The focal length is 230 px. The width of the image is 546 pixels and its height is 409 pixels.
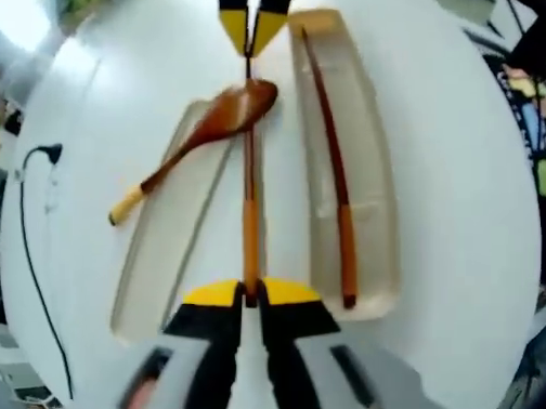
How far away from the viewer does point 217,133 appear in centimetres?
15.0

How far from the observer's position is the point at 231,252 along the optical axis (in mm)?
149

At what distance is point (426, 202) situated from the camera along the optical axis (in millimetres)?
126

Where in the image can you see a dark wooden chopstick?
(249, 199)

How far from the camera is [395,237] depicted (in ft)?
0.419

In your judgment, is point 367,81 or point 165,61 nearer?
point 367,81

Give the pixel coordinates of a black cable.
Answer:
[28, 250]

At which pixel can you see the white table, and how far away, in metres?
(116,107), 0.212 metres

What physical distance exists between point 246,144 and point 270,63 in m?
0.088

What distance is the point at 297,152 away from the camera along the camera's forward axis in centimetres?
15.2

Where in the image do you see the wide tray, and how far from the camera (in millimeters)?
(376,205), 134 millimeters

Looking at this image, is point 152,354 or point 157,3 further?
point 157,3

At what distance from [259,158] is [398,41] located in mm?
179

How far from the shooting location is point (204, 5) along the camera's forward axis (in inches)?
8.79

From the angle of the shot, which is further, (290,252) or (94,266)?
(94,266)

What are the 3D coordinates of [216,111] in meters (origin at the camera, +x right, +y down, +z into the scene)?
(-0.040, -0.065, 0.148)

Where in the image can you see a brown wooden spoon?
[213,123]

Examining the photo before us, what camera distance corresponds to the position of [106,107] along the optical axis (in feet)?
0.717

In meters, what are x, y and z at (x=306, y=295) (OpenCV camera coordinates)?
(0.014, 0.038, 0.089)

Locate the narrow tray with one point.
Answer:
(154, 269)

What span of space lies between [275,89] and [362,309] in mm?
158

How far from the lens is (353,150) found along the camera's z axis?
0.469 ft
